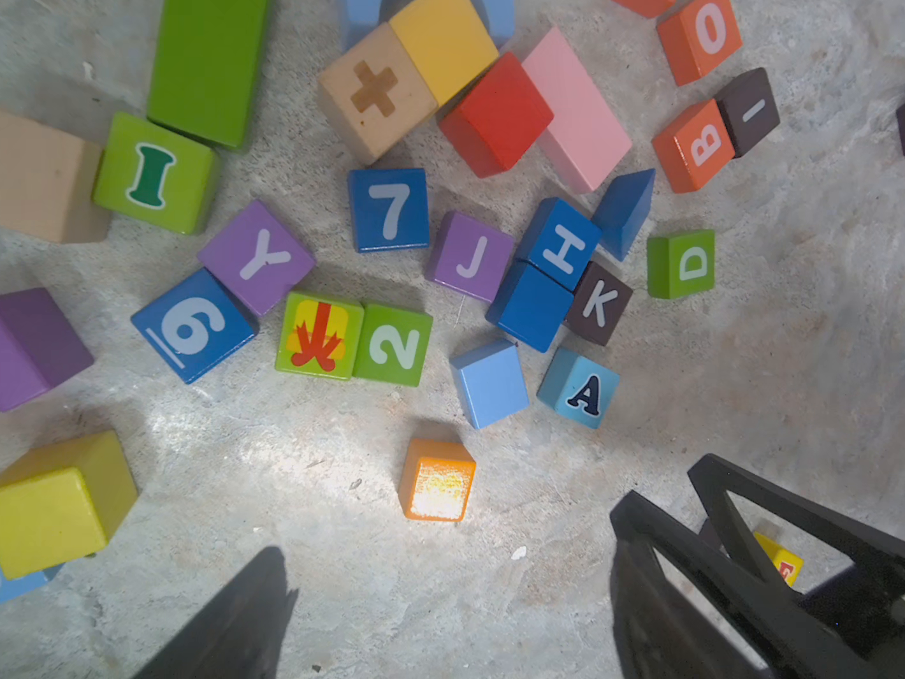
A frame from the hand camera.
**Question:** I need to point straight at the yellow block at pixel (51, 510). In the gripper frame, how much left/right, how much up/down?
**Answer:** 0.127 m to the left and 0.024 m down

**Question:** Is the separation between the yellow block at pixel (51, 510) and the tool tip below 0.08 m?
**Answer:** no

